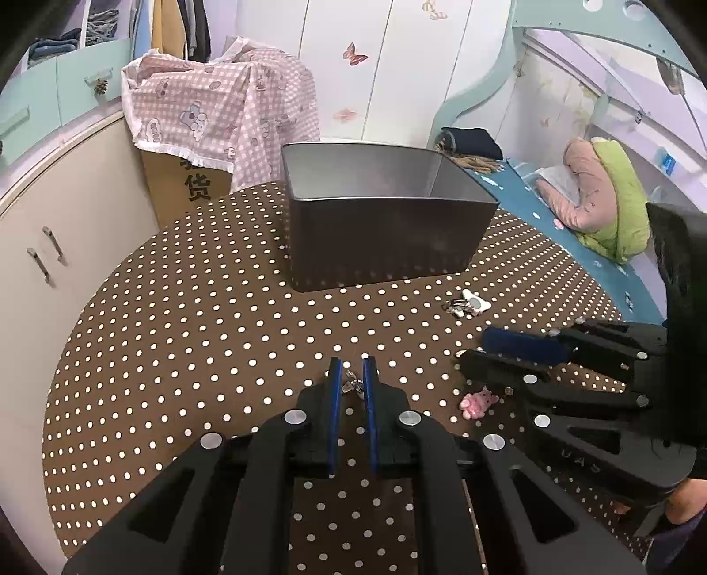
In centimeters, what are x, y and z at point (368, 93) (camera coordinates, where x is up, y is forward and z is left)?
(105.2, 113.8, -7.1)

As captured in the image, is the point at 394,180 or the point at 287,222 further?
the point at 394,180

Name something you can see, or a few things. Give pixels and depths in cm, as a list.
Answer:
- bunny charm (477, 401): 13.8 cm
- dark metal tin (380, 221): 14.9 cm
- cardboard box (171, 187): 73.4 cm
- pearl earring (352, 384): 13.7 cm
- brown polka-dot cloth (199, 319): 15.2 cm

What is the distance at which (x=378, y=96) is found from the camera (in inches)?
45.45

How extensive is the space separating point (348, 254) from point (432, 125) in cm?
151.5

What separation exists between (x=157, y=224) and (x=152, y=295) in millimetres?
967

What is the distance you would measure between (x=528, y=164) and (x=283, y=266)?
1825mm

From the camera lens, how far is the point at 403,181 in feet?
0.771

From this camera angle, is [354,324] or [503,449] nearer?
[503,449]

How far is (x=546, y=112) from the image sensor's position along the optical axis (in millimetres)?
1092

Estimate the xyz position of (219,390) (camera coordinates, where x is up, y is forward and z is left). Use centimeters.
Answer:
(-5.0, 12.6, 7.2)

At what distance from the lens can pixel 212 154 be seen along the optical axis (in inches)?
23.49

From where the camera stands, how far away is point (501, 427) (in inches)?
5.14

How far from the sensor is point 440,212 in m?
0.155

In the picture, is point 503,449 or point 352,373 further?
point 352,373

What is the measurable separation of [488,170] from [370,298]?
1386 millimetres

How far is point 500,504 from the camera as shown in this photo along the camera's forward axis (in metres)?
0.043

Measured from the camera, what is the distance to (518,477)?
0.052 metres
